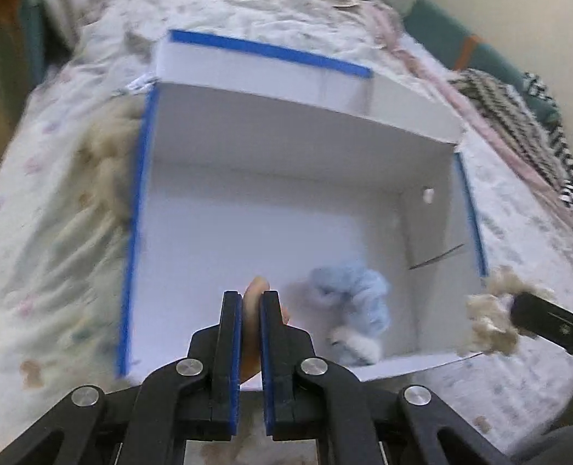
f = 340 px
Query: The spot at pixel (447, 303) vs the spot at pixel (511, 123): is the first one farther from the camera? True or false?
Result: false
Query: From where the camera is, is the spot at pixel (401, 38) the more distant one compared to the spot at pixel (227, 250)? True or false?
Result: true
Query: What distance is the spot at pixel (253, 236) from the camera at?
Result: ~0.358 metres
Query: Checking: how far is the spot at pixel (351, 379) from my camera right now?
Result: ~0.078 metres
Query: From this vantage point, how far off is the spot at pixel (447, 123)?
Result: ~0.374 metres
